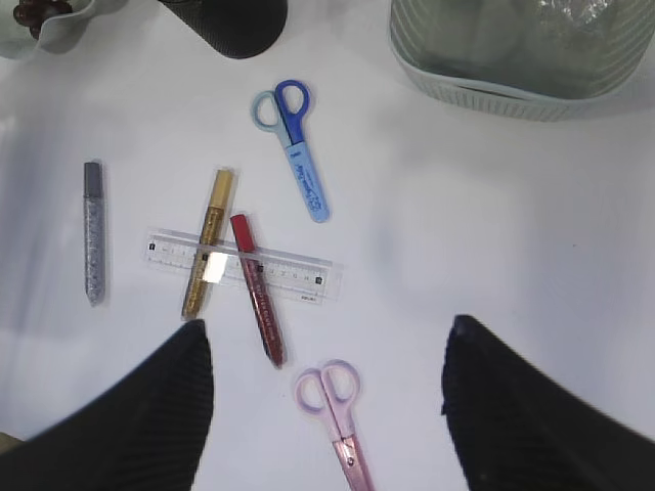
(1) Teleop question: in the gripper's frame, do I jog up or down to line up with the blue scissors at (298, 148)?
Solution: down
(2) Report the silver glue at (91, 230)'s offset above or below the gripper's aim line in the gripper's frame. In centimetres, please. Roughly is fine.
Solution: 12 cm down
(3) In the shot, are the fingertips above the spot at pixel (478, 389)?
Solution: yes
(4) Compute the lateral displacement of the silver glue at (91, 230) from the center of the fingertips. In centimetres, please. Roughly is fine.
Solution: 20 cm to the left
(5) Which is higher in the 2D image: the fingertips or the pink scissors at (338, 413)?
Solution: the fingertips
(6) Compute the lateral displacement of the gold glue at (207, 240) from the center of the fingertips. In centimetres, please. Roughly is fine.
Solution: 9 cm to the left
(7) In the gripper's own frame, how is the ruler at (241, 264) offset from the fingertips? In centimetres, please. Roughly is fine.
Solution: 6 cm to the left / 13 cm down / 27 cm forward
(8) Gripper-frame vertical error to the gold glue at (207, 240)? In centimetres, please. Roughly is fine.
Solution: 11 cm down
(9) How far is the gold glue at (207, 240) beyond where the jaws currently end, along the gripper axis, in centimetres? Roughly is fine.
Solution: around 28 cm
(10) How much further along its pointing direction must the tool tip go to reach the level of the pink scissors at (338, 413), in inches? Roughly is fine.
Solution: around 8 in
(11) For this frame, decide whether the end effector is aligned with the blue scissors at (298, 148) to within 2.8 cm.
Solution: no
